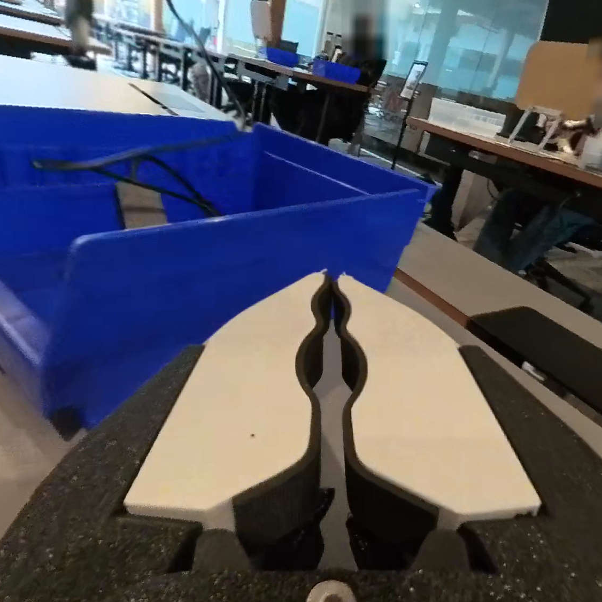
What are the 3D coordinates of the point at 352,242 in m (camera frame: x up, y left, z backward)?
(0.038, -0.036, -0.285)

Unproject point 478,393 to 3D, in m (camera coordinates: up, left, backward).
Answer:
(-0.018, -0.035, -0.080)

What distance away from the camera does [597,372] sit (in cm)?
33.0

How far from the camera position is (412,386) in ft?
0.27

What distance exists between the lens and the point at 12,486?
17.8 cm

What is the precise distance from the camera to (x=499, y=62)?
13.133 feet

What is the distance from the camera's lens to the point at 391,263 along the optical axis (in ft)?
1.19

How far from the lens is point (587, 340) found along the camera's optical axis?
1.243 ft

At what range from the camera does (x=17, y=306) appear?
198 millimetres

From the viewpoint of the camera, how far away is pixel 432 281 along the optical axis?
43.6 cm

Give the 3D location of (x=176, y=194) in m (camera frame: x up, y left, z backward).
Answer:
(0.090, 0.104, -0.382)

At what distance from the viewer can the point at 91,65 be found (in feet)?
8.26

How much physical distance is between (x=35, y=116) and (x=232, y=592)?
34.7 centimetres
